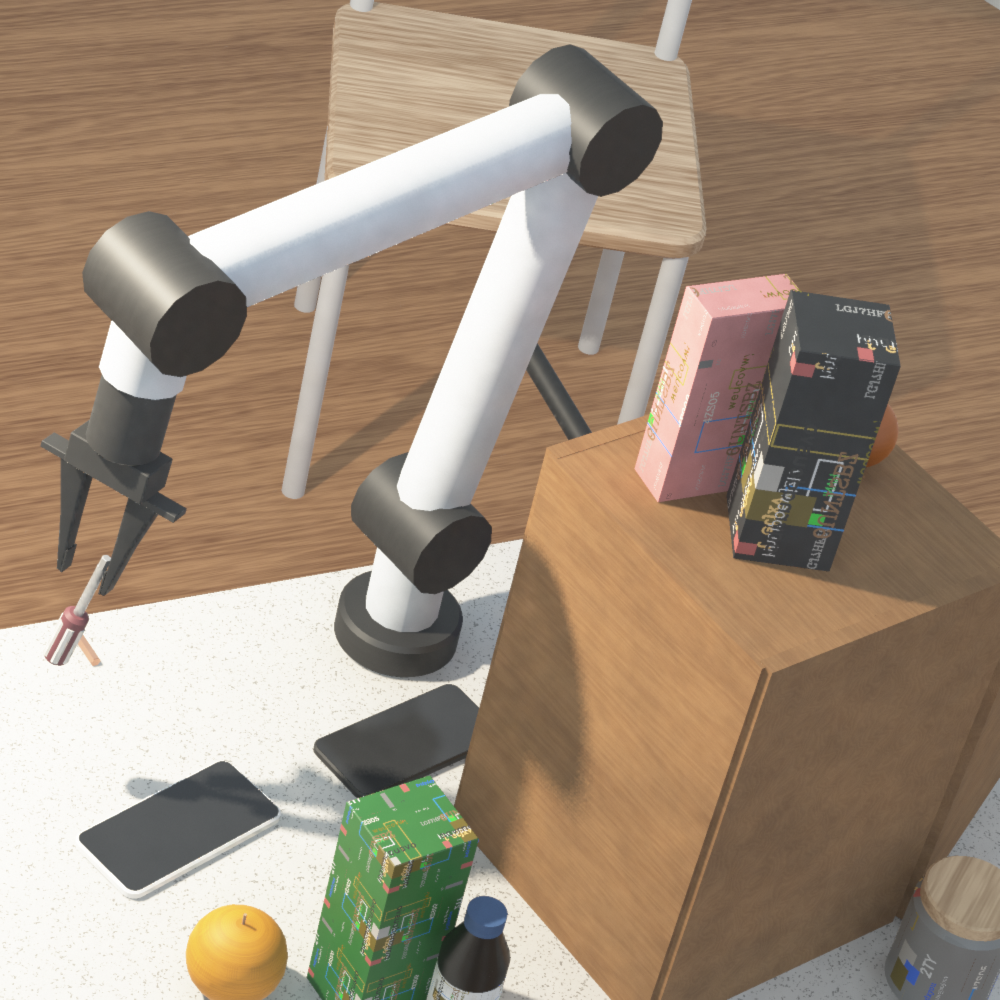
Can you tell how far the bottle seen at column 473, row 955 is from the camera (feet)? Leave out the unit.
7.3
Estimate depth: the box seen at column 391, row 894. [feet] Leave out the unit.
7.2
Going by depth from the camera, is the phone seen at column 177, row 829 the nearer one relative to the surface at column 126, row 215? Answer yes or no.
Yes.
What distance separates the surface at column 202, row 315 from the camera (feet)? Leave out the unit.
7.0
